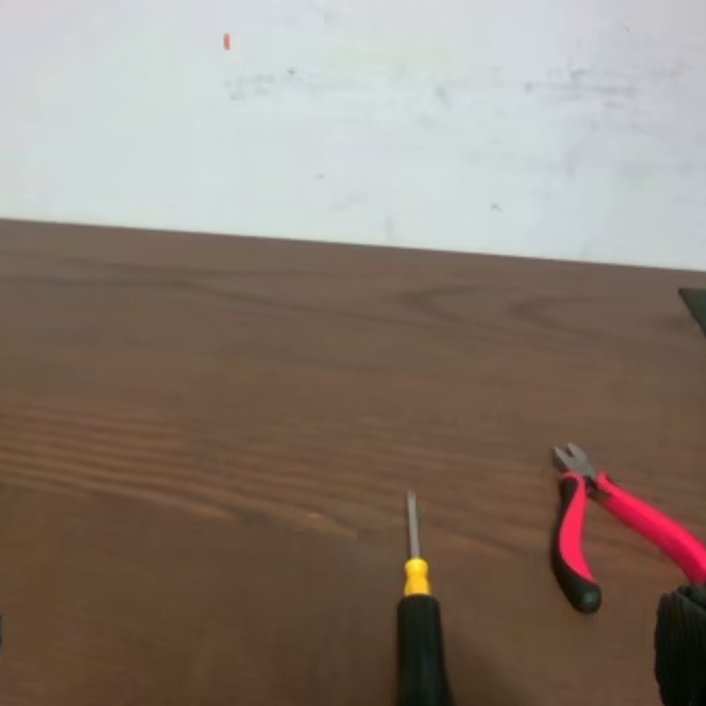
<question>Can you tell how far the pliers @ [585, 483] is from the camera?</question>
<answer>Somewhere near 35.2 cm.</answer>
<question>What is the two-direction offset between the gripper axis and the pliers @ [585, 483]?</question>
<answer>Shift 13.4 cm to the right and 13.3 cm down.</answer>
